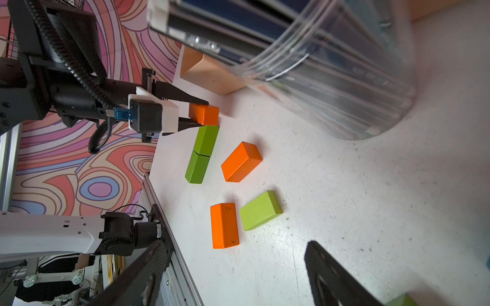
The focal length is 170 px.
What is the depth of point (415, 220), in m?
0.132
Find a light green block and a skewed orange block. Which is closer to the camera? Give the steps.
Light green block: pixel (262, 209), depth ≈ 22.3 cm
Skewed orange block: pixel (205, 114), depth ≈ 28.5 cm
Comparison: 22.3 < 28.5
Closer: light green block
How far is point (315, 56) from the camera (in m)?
0.076
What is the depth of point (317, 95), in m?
0.102
